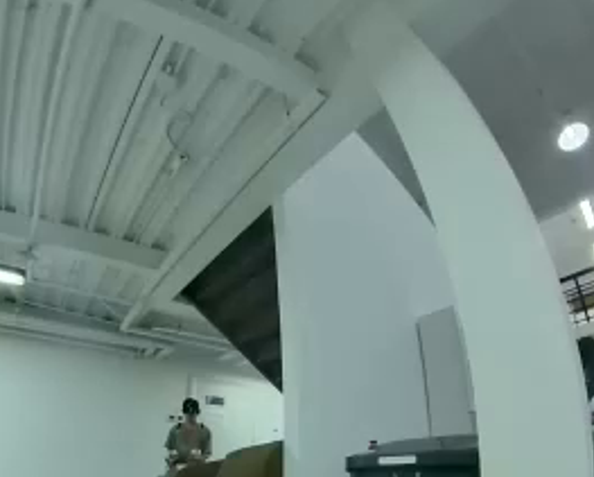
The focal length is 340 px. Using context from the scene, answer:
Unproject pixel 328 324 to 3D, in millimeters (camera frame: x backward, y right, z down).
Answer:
(-1663, 162, 400)

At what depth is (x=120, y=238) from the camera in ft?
7.762

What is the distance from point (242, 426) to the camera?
3.871 metres

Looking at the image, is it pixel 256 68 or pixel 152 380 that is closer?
pixel 256 68

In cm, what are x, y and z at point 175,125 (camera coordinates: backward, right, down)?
(-174.9, -58.8, -61.0)

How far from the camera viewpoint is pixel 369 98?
1546 millimetres

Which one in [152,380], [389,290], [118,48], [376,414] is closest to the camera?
[118,48]

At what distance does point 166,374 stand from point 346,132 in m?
3.252

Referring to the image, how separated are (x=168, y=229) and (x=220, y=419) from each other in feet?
8.616

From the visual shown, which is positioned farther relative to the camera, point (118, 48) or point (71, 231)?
point (71, 231)

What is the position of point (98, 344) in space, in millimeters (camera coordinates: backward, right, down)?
(-3158, -2131, 1083)

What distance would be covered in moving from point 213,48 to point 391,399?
182.8cm

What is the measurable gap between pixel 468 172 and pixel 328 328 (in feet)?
3.259

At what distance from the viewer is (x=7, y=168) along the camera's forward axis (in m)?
1.640

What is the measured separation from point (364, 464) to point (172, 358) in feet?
10.744

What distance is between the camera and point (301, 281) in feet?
5.494

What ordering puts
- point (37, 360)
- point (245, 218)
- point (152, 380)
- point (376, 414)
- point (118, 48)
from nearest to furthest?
point (118, 48), point (376, 414), point (245, 218), point (37, 360), point (152, 380)

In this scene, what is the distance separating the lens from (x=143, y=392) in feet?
10.648

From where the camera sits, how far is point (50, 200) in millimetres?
1915

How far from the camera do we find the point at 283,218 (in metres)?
1.873

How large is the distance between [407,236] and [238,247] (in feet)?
4.533

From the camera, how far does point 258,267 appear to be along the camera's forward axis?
2569 millimetres

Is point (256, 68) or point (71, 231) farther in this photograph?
point (71, 231)
